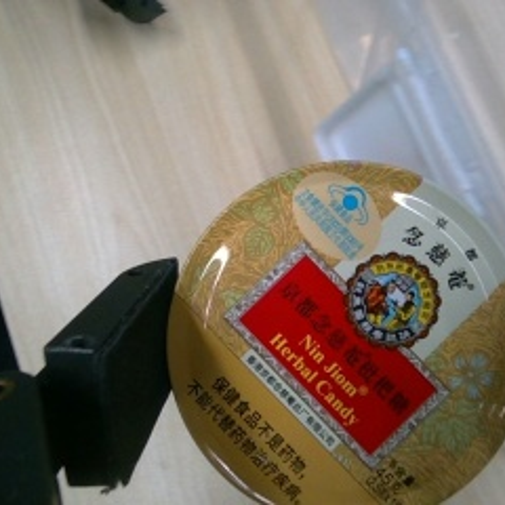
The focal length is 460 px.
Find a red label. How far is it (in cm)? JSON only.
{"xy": [360, 377], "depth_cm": 7.5}
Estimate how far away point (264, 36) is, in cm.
25.8
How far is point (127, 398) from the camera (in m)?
0.068
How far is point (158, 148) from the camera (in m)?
0.245
